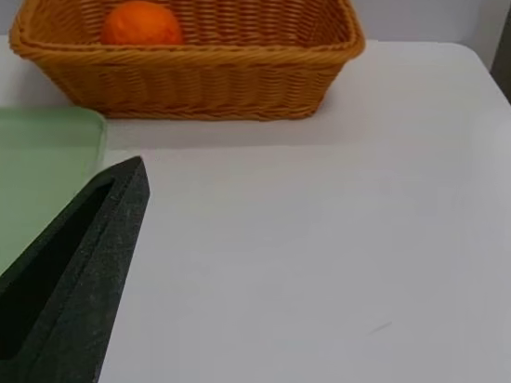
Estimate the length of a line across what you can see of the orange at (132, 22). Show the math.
Actual span ≈ 6.2 cm
Edges: (104, 22), (177, 22)
Span in pixels = 177 - 104 = 73 px
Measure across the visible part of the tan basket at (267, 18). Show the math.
Actual span ≈ 28.5 cm
Edges: (10, 36), (363, 43)
Span in pixels = sqrt((363 - 10)^2 + (43 - 36)^2) = 353 px
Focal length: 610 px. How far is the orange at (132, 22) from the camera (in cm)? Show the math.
Distance from the camera = focal length * actual span / span in pixels = 610 * 6.2 / 73 = 51.8 cm
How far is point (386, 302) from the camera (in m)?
0.415
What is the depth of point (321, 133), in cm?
55.9
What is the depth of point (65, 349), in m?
0.080
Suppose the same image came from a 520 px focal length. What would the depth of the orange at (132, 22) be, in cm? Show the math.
Distance from the camera = focal length * actual span / span in pixels = 520 * 6.2 / 73 = 44.2 cm
